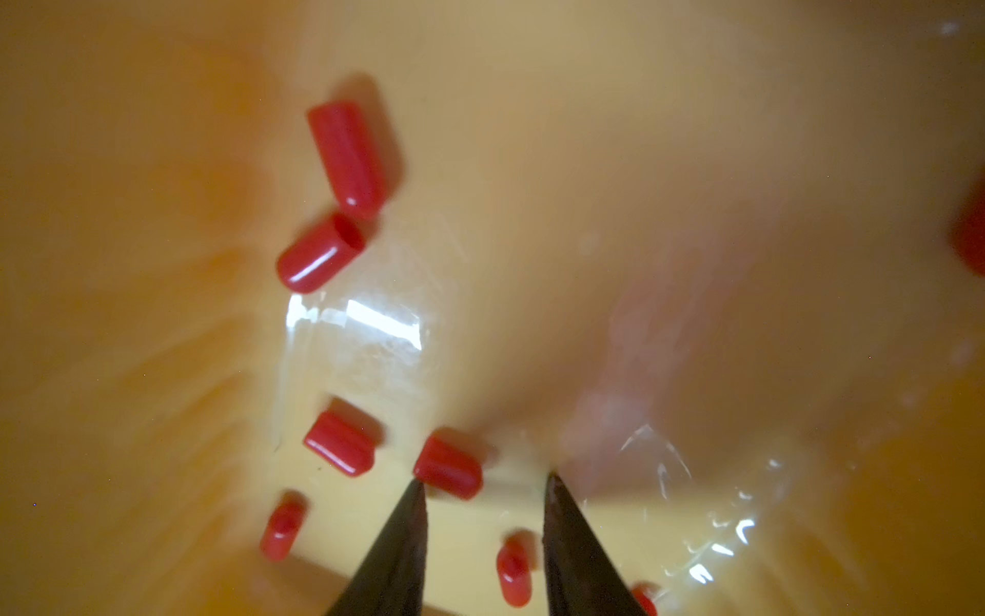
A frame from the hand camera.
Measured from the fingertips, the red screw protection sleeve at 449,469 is 1.5 centimeters away.
